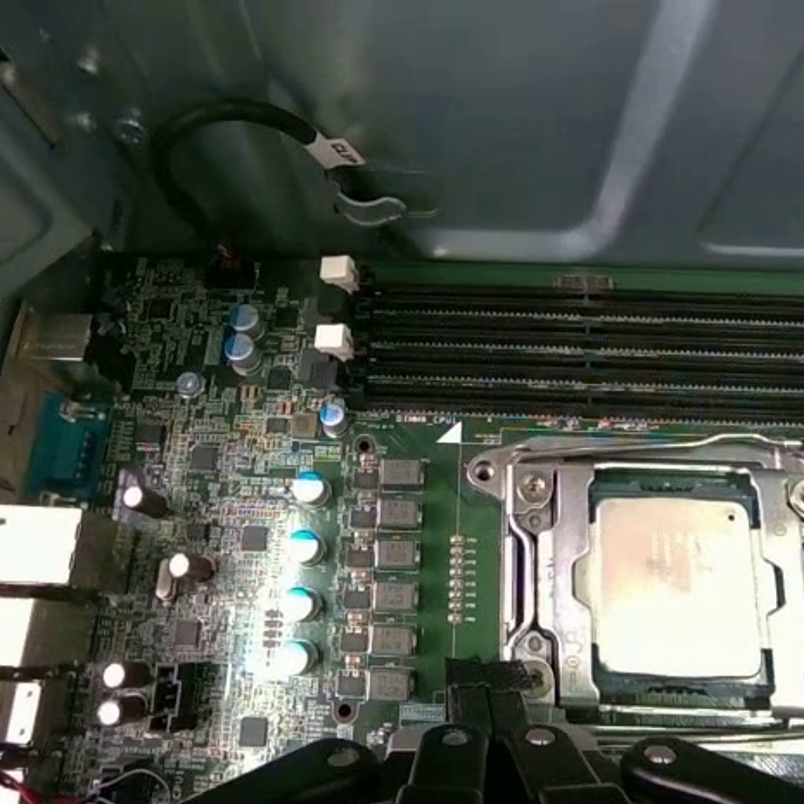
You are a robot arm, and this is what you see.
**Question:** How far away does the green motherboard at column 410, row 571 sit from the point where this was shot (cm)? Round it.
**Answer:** I'd estimate 17cm.

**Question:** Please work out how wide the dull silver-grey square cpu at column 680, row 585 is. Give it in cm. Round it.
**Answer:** That'd be about 4cm.

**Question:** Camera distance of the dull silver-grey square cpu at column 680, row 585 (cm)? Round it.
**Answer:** Its depth is about 16cm.

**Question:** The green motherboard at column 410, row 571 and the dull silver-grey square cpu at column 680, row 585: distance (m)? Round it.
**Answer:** They're about 0.07m apart.

